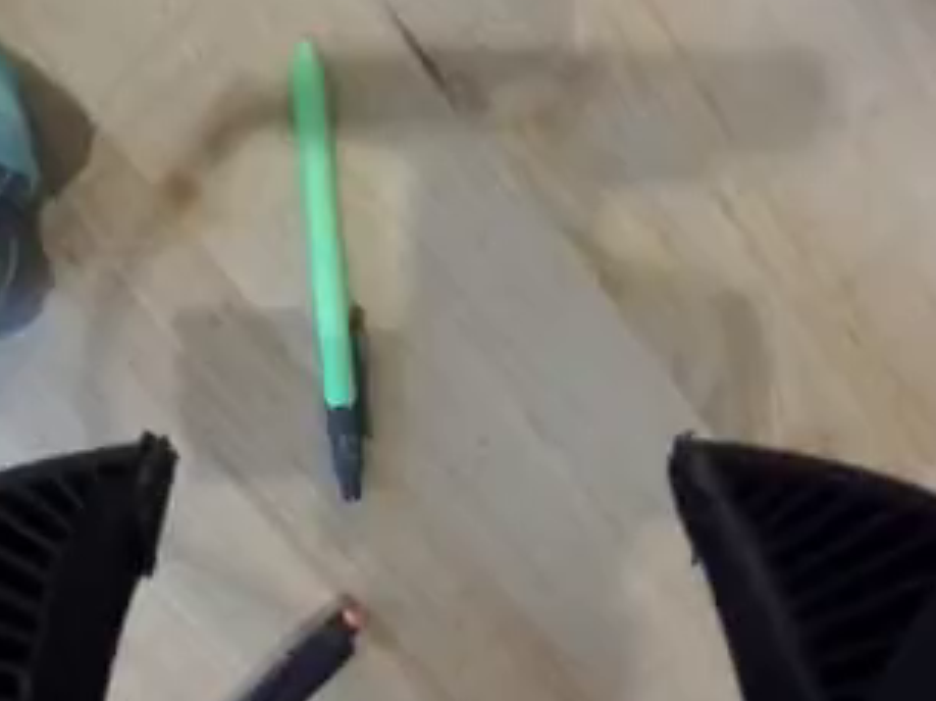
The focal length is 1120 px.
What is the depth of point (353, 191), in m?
0.355
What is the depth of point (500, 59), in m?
0.348
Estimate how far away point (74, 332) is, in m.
0.360
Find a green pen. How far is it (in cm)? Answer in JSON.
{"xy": [341, 319], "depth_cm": 35.8}
